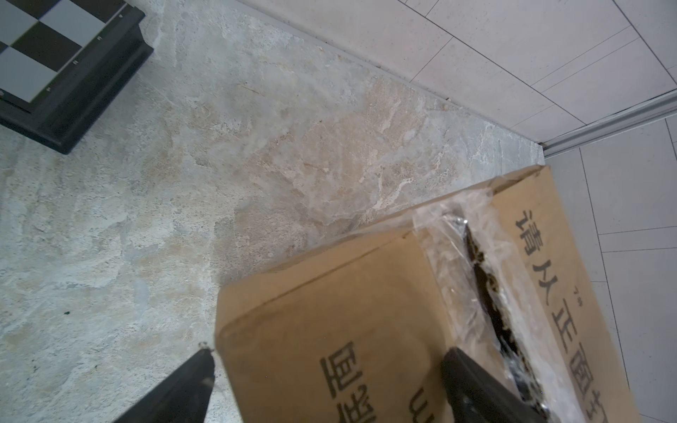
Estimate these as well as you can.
Can you tell if the surface at [420, 328] is more than 2 inches away from the camera? Write 1 for yes and 0 for no. 1
Estimate how far the surface at [257, 268] lies from the surface at [420, 328] in the physical scene. Tell me briefly. 7.5 inches
what is distance of the surface at [128, 286] to the camera
Tell me briefly. Roughly 7.8 inches from the viewpoint.
how far away is the surface at [418, 318] from the surface at [526, 123]
Answer in a sentence. The distance is about 26.4 inches.
